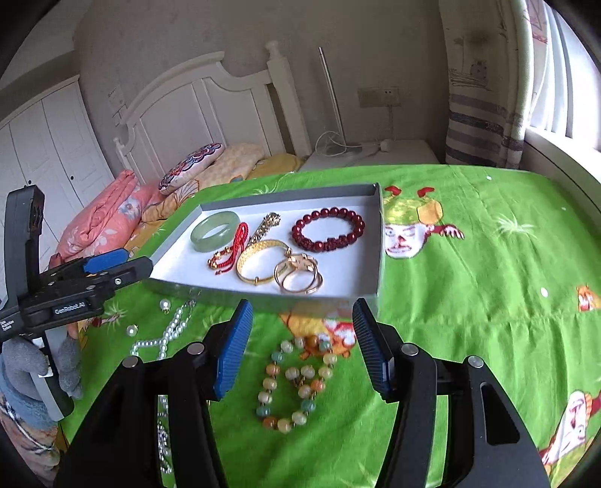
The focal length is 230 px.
the surface at 266,166 distance from lens: 96.0cm
direct distance the surface at 384,108–the surface at 291,186: 74.0cm
depth at the surface at 416,198: 27.7cm
additional distance the surface at 384,108 beyond the surface at 291,186: 41.9cm
farther from camera (the surface at 353,343 vs the surface at 208,171): the surface at 208,171
